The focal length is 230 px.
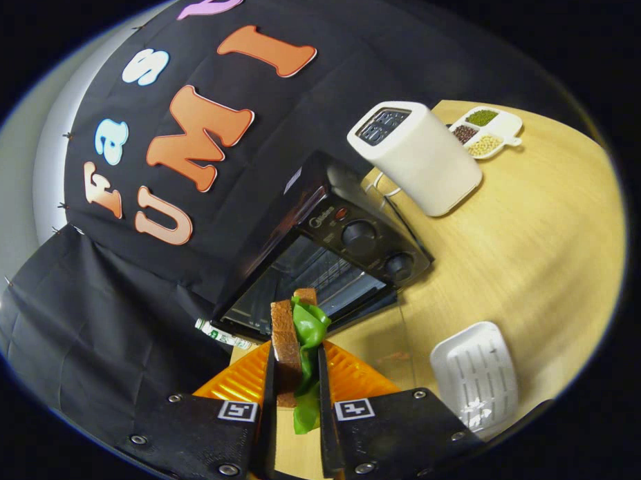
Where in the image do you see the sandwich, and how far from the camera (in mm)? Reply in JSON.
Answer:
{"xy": [294, 344], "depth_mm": 114}

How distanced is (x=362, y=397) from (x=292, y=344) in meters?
0.055

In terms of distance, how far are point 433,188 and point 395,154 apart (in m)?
0.073

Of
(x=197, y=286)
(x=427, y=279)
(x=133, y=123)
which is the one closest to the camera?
(x=427, y=279)

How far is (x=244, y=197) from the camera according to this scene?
684mm

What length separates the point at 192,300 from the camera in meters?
0.946

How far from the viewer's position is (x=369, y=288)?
315 millimetres

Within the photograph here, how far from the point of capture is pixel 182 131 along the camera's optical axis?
0.516 metres

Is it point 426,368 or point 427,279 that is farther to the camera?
point 427,279

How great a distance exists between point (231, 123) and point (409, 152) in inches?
20.47

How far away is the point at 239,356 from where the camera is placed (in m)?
0.593

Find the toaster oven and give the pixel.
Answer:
(326, 248)

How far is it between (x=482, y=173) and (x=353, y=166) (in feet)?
1.330

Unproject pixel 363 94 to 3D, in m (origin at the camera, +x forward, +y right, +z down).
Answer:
(0.476, 0.126, -0.443)

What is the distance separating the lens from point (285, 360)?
0.344ft

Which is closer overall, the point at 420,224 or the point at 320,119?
the point at 420,224

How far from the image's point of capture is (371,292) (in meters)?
0.309

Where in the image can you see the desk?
(533,248)

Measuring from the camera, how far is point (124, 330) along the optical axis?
0.651m

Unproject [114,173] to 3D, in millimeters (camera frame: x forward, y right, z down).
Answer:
(574, -798, -323)
